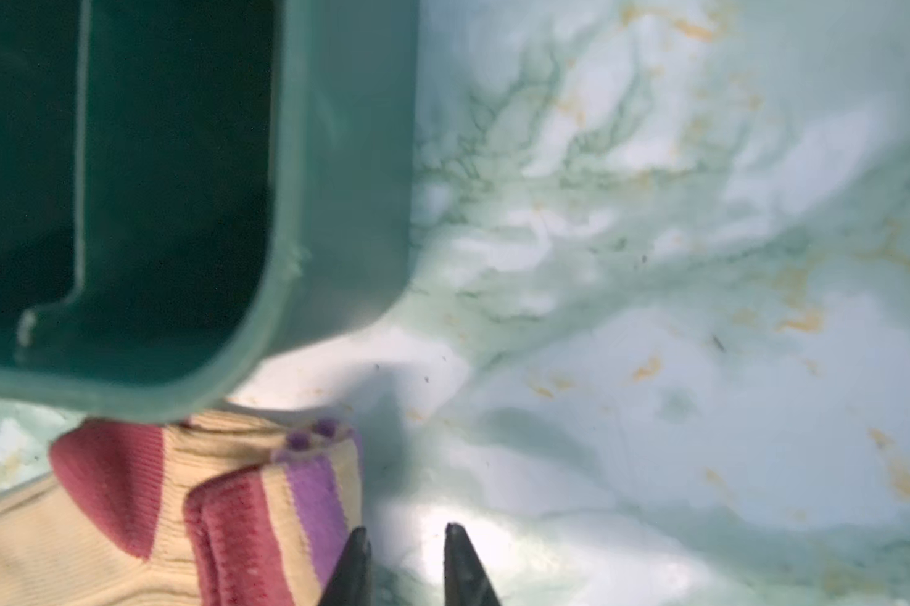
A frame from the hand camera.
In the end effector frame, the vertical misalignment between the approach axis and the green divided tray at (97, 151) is 8 centimetres up.
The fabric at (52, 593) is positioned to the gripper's left.
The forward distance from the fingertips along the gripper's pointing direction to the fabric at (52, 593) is 5 centimetres.
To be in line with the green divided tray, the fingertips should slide 7 centimetres to the left.
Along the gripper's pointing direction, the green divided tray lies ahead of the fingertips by 3 centimetres.
